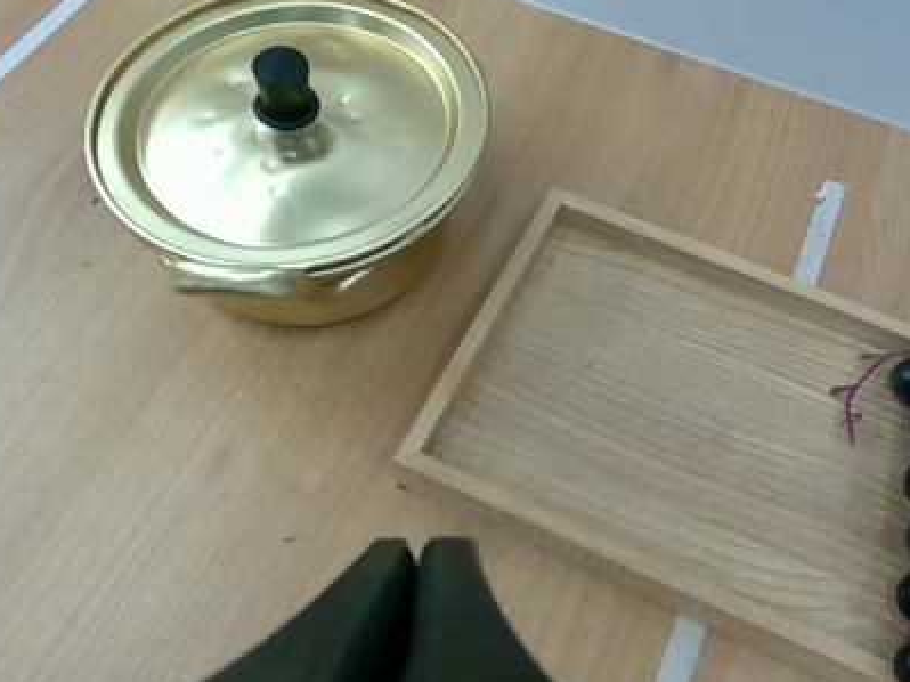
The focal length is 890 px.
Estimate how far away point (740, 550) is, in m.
0.357
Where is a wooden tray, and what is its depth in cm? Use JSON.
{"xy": [635, 409], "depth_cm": 38.8}
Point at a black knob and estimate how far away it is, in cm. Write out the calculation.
Position in the image: (283, 106)
Edge pixels: (286, 46), (286, 128)
Size in pixels = 128 - 46 = 82 px
Actual size: about 3.3 cm
Depth = focal length * actual size / size in pixels = 890 * 3.3 / 82 = 35.8 cm
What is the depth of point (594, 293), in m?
0.419
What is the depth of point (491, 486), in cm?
35.0
